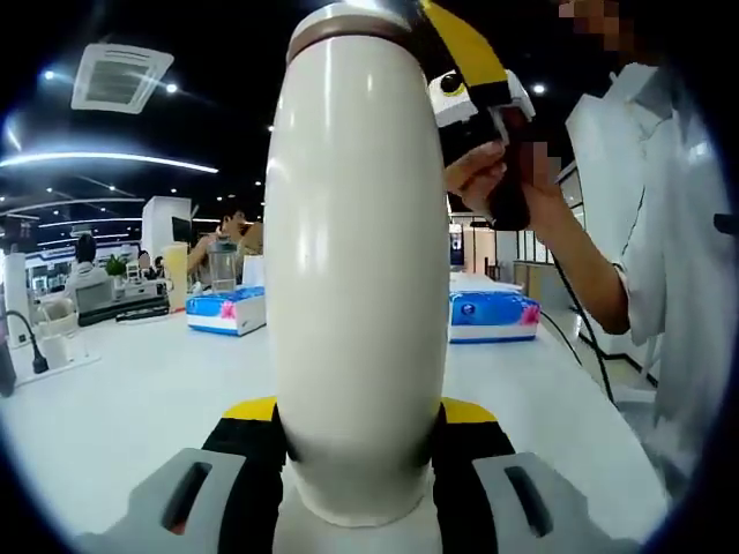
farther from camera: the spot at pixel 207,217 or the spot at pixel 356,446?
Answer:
the spot at pixel 207,217
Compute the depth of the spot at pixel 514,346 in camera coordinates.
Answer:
approx. 268 millimeters
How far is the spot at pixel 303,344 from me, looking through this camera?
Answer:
approx. 63 millimeters
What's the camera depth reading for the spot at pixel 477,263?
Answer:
approx. 5251 millimeters
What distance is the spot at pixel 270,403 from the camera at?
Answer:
approx. 90 millimeters
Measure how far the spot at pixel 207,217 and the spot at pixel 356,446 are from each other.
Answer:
approx. 6405 millimeters
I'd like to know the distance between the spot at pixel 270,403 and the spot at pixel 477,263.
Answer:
approx. 5785 millimeters
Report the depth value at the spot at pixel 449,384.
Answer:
approx. 200 millimeters
